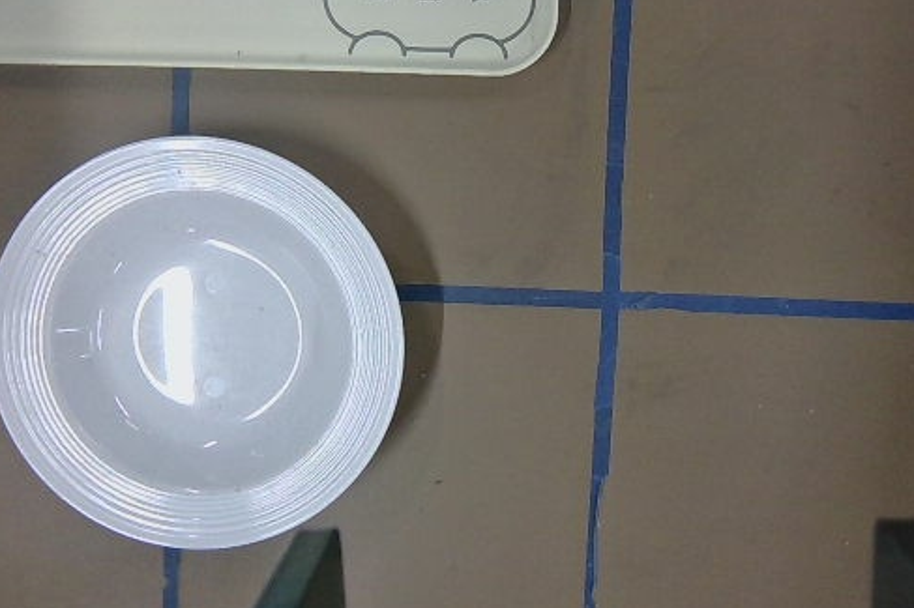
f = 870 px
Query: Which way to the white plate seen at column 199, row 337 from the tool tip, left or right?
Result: left
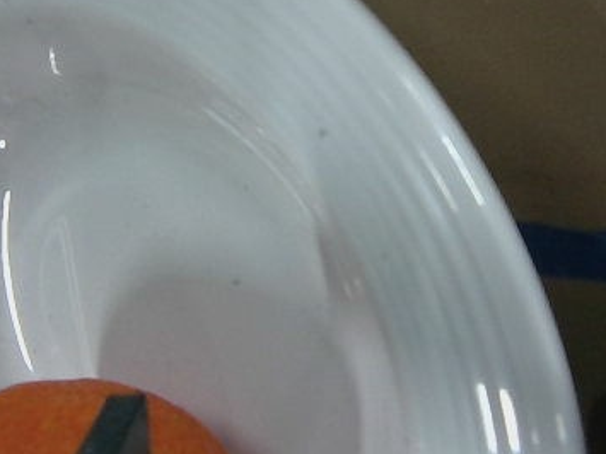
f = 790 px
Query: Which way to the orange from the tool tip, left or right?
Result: left
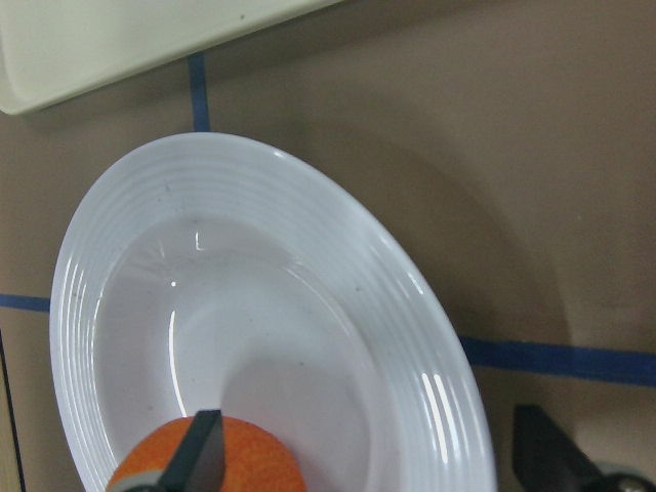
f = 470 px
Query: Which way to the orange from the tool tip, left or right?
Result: left
